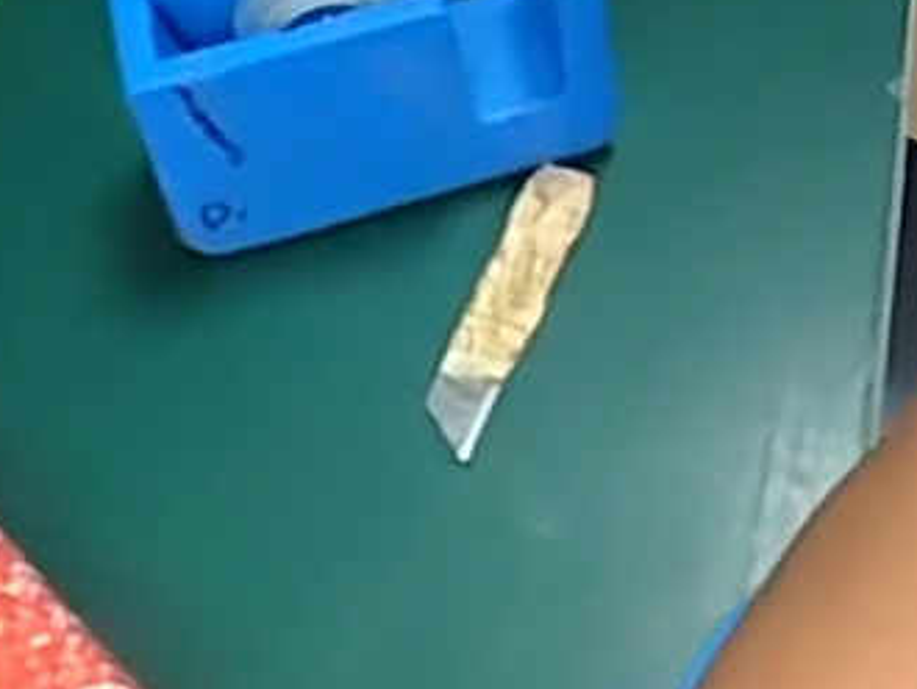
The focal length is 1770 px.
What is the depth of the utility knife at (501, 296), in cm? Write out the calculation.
Edge pixels: (571, 167), (444, 440)
Physical size parallel to the image plane: about 8.4 cm
Apparent size = sqrt((571 - 444)^2 + (440 - 167)^2) = 301 px
Distance from the camera = focal length * physical size / apparent size = 1770 * 8.4 / 301 = 49.4 cm
